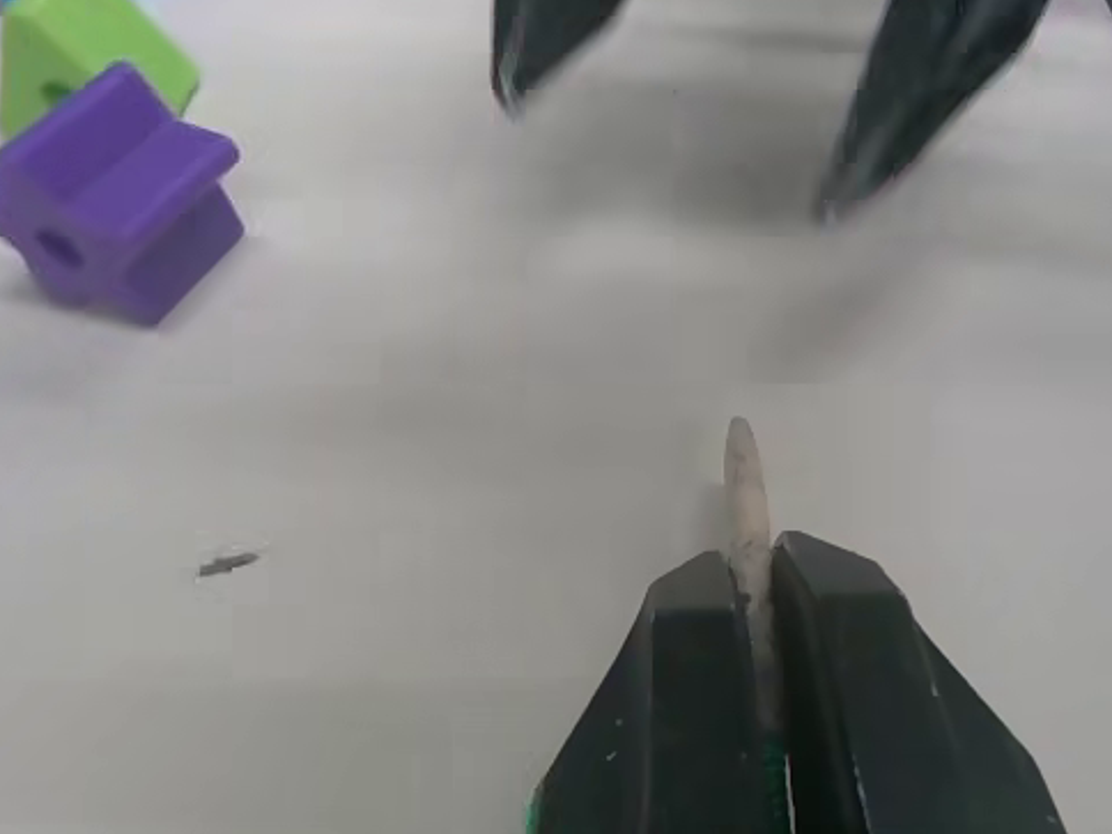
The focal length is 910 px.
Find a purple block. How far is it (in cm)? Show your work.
Location: (109, 201)
Edges: (37, 278), (186, 125)
Apparent size = √((186 - 37)² + (278 - 125)²) = 214 px
Physical size ≈ 3.5 cm
Distance = focal length · physical size / apparent size = 910 · 3.5 / 214 = 14.9 cm
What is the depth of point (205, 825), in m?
0.100
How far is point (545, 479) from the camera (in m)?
0.132
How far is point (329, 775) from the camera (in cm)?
10.4
